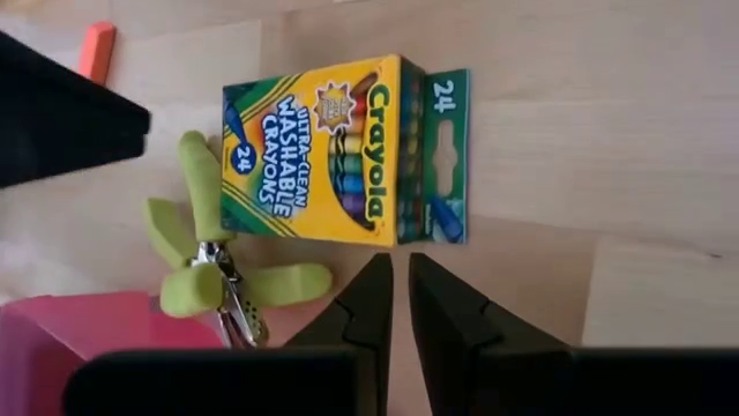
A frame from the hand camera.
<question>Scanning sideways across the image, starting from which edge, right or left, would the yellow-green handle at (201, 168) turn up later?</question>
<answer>right</answer>
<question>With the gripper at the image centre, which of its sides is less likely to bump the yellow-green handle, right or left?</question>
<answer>right</answer>
